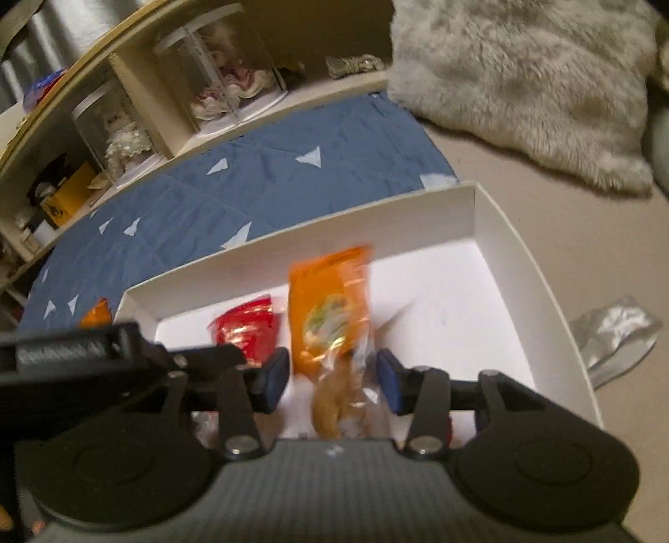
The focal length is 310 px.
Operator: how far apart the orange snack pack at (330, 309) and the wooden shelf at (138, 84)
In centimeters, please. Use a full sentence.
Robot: The straight-line distance between the orange snack pack at (330, 309) and the wooden shelf at (138, 84) is 55.3 centimeters.
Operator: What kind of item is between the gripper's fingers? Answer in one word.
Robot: Packet
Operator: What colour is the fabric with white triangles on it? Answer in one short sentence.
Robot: The fabric is blue.
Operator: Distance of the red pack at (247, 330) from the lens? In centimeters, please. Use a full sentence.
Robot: Relative to the camera, the red pack at (247, 330) sits at a depth of 21.0 centimeters.
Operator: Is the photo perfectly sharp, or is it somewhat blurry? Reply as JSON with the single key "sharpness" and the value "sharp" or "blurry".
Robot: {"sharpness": "blurry"}
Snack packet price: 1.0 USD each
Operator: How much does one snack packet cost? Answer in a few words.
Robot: 1.0 USD each
